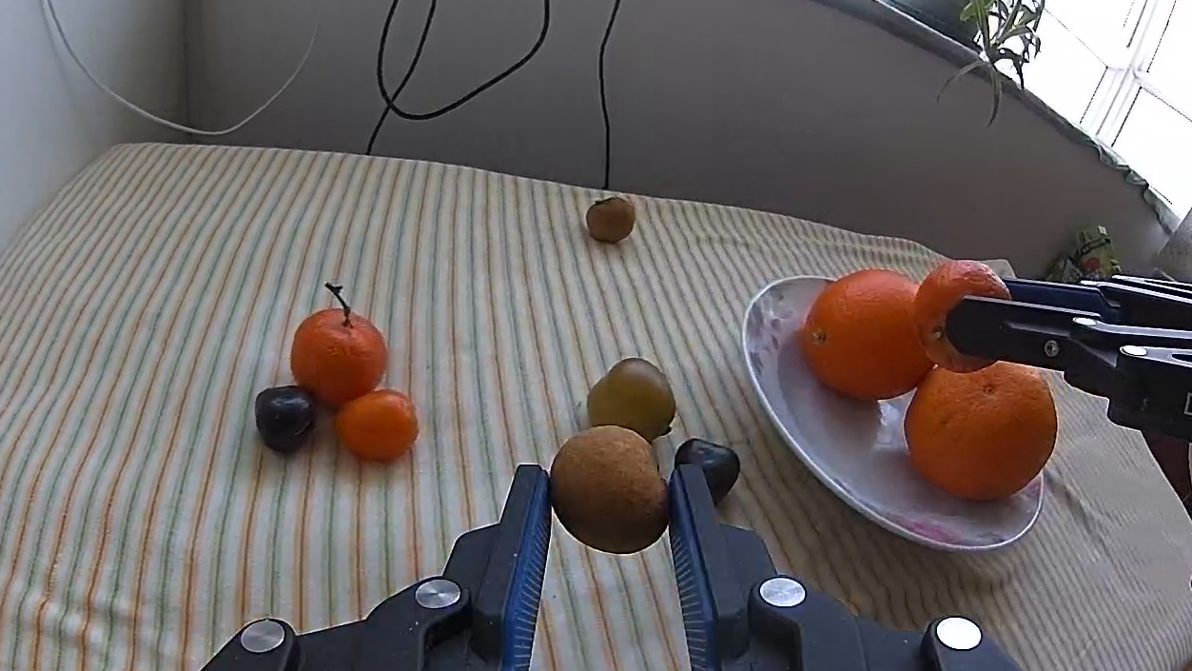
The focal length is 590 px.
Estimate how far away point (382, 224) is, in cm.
28.6
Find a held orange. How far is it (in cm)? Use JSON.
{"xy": [949, 292], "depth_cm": 16.2}
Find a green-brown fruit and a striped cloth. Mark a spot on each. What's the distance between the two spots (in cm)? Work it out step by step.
Green-brown fruit: at (632, 398), depth ≈ 21.3 cm
Striped cloth: at (146, 463), depth ≈ 15.1 cm
Gap across the image ≈ 16.9 cm
Depth gap = 21.3 − 15.1 = 6.2 cm
Straight-line distance = √(gap across the image² + depth gap²) = √(16.9² + 6.2²) = 18.0 cm
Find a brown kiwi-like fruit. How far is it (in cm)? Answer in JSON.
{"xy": [608, 488], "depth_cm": 10.9}
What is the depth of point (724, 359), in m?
0.281
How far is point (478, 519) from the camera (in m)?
0.180
